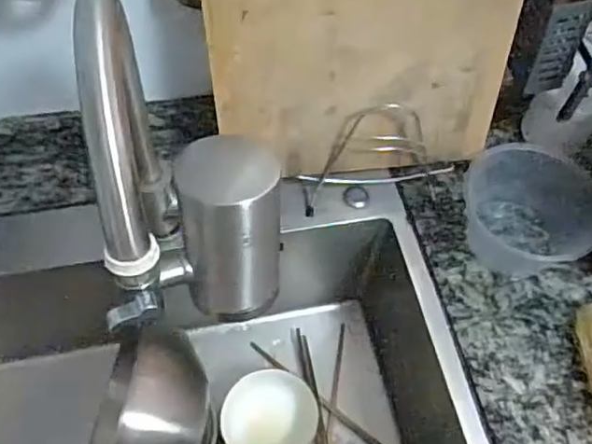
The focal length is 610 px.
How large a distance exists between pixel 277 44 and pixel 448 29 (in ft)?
0.504

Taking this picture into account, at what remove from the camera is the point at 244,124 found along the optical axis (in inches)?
22.65

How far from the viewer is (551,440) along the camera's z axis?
1.778 ft

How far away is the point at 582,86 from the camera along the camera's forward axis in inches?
23.55

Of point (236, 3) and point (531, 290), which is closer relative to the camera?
point (236, 3)

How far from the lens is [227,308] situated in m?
0.381

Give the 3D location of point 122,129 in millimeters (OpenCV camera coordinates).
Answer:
(-88, -47, 311)

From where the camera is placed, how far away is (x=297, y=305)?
0.834 m

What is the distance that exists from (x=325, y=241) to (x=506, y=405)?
13.08 inches

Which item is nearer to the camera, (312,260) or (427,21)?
(427,21)

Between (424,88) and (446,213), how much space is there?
0.167m

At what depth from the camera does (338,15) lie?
0.510 metres

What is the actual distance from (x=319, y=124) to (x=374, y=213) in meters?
0.146

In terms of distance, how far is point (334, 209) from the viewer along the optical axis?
0.685 meters

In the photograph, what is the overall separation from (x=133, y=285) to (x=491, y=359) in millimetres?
382

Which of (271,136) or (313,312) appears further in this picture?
(313,312)

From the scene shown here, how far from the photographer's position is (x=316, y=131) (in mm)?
588

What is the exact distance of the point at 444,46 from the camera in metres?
0.544

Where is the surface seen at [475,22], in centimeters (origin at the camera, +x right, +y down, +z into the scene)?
(16.0, -17.7, 53.0)

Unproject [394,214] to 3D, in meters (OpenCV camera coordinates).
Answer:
(0.110, -0.009, 0.673)

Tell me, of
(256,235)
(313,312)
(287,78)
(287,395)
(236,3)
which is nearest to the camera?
(256,235)

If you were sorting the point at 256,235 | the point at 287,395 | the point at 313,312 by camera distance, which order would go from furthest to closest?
the point at 313,312 > the point at 287,395 > the point at 256,235

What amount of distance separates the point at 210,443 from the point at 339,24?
0.479m
